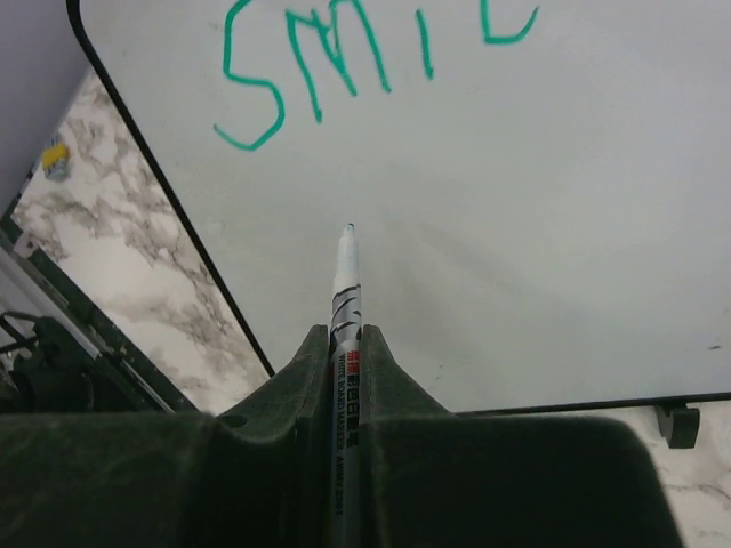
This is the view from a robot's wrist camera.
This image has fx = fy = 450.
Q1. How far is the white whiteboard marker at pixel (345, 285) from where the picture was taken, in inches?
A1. 6.0 inches

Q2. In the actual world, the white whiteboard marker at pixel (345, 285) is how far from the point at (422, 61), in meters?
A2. 0.106 meters

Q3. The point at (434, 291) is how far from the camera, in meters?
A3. 0.250 meters

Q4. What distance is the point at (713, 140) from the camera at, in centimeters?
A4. 18.3 centimeters

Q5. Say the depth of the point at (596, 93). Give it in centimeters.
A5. 18.2 centimeters

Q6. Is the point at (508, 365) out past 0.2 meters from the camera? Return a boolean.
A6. True

